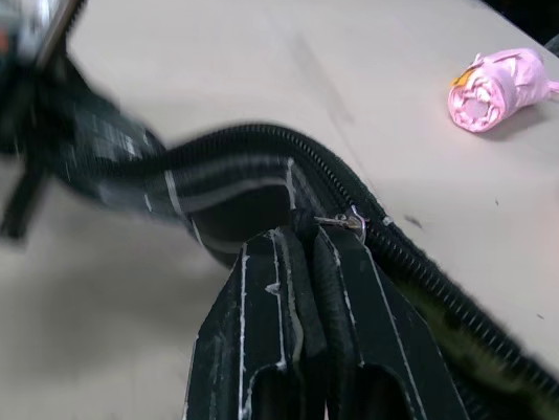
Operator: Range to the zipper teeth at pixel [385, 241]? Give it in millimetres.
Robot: About 91 mm.
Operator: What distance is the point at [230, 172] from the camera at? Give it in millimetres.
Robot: Close to 116 mm.
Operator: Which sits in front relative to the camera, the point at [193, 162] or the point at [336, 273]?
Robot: Going with the point at [336, 273].
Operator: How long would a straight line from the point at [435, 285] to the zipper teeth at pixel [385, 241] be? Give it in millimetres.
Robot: Estimated: 13 mm.
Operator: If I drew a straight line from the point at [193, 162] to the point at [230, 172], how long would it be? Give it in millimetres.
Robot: That's roughly 20 mm.
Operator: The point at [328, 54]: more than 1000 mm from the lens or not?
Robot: No.
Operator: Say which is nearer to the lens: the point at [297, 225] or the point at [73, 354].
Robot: I'd say the point at [297, 225].
